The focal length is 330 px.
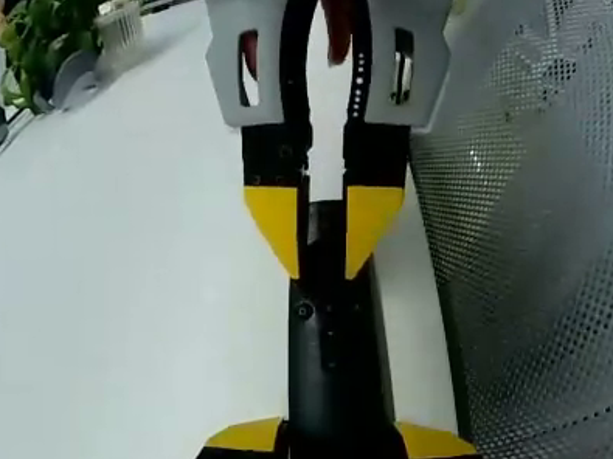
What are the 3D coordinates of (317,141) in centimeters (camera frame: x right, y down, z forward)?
(0.7, -6.7, 24.6)

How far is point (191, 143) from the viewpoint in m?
0.267

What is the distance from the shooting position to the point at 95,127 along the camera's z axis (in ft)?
1.107

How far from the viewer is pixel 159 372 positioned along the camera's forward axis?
0.139 m

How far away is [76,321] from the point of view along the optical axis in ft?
0.531

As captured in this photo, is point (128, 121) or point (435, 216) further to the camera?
point (128, 121)

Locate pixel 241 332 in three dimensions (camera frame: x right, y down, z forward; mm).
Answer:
(-32, 49, 151)

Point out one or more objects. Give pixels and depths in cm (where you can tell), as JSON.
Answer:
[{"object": "grey mesh basket", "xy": [607, 248]}, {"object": "white counter", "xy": [95, 326], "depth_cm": 15.9}, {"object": "potted plant", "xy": [65, 17]}]

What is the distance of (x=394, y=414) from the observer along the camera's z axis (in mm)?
117

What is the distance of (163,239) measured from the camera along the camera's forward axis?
0.643 feet

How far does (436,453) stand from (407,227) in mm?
132

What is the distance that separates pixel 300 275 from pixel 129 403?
109 mm

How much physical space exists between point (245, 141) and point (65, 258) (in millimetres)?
187

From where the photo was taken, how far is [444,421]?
11.2cm

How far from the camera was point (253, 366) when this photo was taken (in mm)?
139

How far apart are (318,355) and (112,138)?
320 millimetres

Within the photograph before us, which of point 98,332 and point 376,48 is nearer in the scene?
point 376,48

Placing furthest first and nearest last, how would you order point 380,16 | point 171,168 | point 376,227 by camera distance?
point 171,168, point 376,227, point 380,16
